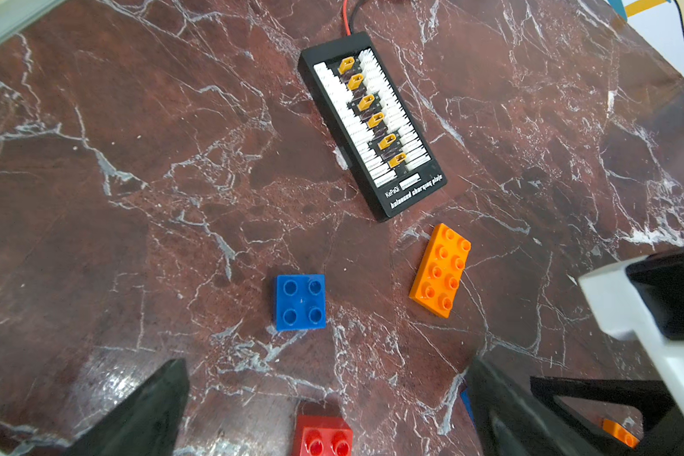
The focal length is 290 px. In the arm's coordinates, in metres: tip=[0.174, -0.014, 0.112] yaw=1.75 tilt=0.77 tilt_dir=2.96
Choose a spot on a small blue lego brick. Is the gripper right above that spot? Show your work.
Small blue lego brick: pixel (299, 290)
Where the gripper would land: (278, 330)
Offset right in the image ≈ 0.013 m
Offset up in the image ≈ 0.022 m
Image right, in the arm's axes = (cos(yaw), sin(yaw)) = (cos(1.75), sin(1.75)) = (-0.178, 0.984)
Image up, in the arm's axes = (-sin(yaw), cos(yaw)) = (-0.984, -0.178)
Move = offset right × image right + offset up × image up = 0.013 × (-0.178, 0.984) + 0.022 × (-0.984, -0.178) = (-0.024, 0.009) m
Goal = tip + move = (0.174, -0.014) + (-0.024, 0.009) = (0.150, -0.005) m
Distance to move = √((-0.024)² + 0.009²) = 0.026 m
Lined up (within 0.02 m)? 0.026 ≥ 0.02, so no
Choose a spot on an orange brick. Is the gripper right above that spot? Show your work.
Orange brick: pixel (435, 283)
Where the gripper would land: (278, 330)
Offset right in the image ≈ 0.122 m
Offset up in the image ≈ 0.025 m
Image right, in the arm's axes = (cos(yaw), sin(yaw)) = (cos(1.75), sin(1.75)) = (-0.178, 0.984)
Image up, in the arm's axes = (-sin(yaw), cos(yaw)) = (-0.984, -0.178)
Move = offset right × image right + offset up × image up = 0.122 × (-0.178, 0.984) + 0.025 × (-0.984, -0.178) = (-0.046, 0.116) m
Goal = tip + move = (0.174, -0.014) + (-0.046, 0.116) = (0.128, 0.102) m
Distance to move = √((-0.046)² + 0.116²) = 0.125 m
Lined up (within 0.02 m)? 0.125 ≥ 0.02, so no
